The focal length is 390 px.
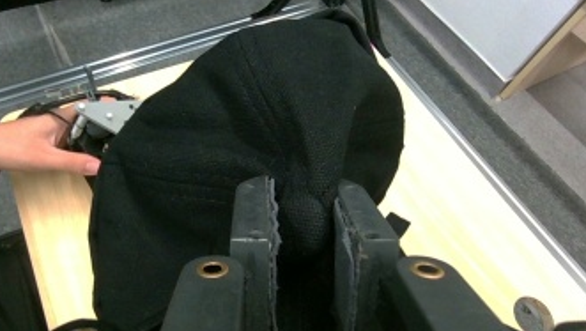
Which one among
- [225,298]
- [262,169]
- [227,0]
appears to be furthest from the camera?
[227,0]

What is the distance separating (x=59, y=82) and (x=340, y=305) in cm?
144.7

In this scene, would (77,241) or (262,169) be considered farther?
(77,241)

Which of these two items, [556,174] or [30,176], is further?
[556,174]

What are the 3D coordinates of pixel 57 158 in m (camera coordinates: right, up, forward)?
(-0.249, 0.008, 0.388)

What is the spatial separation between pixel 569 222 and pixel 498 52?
65.3 cm

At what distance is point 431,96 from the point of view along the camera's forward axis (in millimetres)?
1520

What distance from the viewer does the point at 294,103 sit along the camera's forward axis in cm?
12.1

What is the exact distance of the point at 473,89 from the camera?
157.4 centimetres

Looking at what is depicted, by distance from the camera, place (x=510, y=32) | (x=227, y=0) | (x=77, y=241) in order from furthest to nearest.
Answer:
(x=227, y=0) → (x=510, y=32) → (x=77, y=241)

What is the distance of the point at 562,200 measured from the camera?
4.444ft

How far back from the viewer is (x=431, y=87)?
1.546 metres

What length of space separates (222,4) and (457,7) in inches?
36.98

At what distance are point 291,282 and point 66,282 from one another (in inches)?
16.13

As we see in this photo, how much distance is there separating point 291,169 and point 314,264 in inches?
1.16

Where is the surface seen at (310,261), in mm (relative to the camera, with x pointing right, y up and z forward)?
(5, -26, 106)

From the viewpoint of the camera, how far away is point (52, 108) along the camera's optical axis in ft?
1.314

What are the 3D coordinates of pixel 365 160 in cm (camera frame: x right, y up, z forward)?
(3.1, 0.2, 16.8)

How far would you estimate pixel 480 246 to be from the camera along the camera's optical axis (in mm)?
525

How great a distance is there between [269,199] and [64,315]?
41.3 centimetres

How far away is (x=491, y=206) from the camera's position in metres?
0.563

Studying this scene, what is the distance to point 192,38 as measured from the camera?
1460 millimetres
